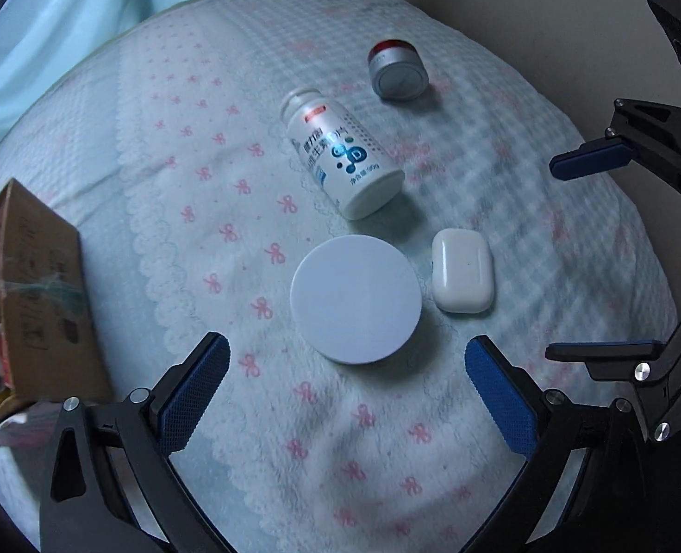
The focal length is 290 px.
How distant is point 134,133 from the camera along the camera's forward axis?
203 mm

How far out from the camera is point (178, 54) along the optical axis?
0.24m

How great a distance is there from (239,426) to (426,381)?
11.6cm

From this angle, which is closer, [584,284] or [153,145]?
[584,284]

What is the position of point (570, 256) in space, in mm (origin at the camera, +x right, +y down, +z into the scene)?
(188, -13, 178)

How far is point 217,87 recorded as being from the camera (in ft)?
0.72

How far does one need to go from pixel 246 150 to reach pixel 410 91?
15.2 centimetres

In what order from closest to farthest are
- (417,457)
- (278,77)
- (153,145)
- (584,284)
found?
(417,457) → (584,284) → (153,145) → (278,77)

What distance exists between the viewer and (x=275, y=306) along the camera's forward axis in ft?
0.57

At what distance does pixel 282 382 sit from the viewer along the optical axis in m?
0.16

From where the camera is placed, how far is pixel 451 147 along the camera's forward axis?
20.7cm

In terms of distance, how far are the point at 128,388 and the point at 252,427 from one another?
0.321 ft

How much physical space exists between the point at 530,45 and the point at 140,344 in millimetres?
686

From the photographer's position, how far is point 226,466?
140 mm

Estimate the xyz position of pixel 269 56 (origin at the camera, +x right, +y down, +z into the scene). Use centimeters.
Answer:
(-8.0, -23.6, 23.5)

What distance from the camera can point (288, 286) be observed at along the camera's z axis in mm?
176

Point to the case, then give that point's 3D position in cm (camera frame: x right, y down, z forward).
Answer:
[462, 271], at (7.6, -0.2, 16.6)

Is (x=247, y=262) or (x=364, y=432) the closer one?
(x=364, y=432)
